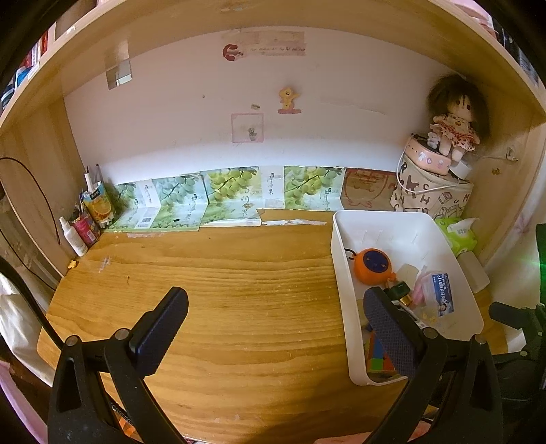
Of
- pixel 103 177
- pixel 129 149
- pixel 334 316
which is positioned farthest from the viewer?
pixel 103 177

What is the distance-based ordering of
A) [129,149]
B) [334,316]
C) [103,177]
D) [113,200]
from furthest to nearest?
[113,200]
[103,177]
[129,149]
[334,316]

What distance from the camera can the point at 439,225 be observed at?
1.267 ft

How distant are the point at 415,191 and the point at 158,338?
0.52 metres

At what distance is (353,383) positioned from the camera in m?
0.23

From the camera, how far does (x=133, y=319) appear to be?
1.018 feet

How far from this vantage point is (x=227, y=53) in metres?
0.31

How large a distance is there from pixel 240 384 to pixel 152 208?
53.0 cm

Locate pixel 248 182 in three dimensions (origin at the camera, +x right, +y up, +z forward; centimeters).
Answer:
(-6.2, 11.6, 52.2)

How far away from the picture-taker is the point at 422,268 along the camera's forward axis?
1.214 ft

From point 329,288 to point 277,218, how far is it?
21.7 centimetres

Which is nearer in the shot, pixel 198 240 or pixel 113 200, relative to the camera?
pixel 198 240

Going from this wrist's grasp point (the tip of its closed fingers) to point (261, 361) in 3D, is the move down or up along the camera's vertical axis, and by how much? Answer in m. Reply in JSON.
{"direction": "down", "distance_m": 0.167}

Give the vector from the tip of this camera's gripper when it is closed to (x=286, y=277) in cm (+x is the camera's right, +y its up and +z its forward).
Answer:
(2.5, -5.7, 25.4)

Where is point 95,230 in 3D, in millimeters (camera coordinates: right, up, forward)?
(-532, -4, 461)

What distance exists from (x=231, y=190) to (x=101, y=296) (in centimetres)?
42.6

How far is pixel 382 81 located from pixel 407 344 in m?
0.50

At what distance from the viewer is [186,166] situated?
482 mm

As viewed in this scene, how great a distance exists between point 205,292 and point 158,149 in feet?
1.20

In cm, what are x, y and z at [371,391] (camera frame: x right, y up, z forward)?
(14.8, -24.5, 22.0)

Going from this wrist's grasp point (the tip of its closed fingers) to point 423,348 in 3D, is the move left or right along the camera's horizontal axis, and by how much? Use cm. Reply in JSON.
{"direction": "right", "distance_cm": 5.7}

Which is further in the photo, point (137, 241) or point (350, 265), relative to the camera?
point (137, 241)

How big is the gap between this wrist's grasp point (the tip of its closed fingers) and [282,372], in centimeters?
22.0

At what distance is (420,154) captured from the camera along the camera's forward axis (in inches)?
14.19

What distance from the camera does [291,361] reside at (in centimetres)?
27.1

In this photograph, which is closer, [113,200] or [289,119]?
[289,119]

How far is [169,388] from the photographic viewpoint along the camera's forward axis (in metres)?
0.23
